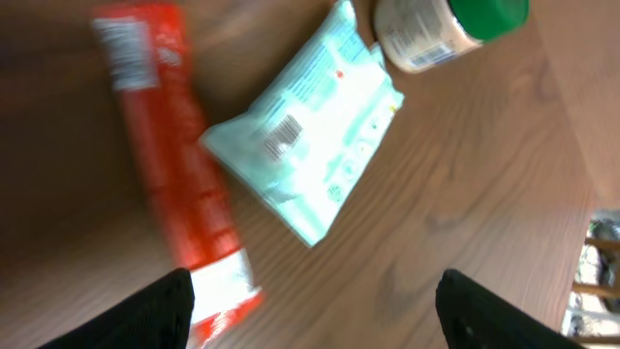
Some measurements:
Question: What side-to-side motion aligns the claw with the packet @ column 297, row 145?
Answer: left 0.7 cm

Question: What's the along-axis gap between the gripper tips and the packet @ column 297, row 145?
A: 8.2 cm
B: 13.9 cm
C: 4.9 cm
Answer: A: 8.2 cm

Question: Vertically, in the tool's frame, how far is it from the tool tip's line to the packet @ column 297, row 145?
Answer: up 1.4 cm

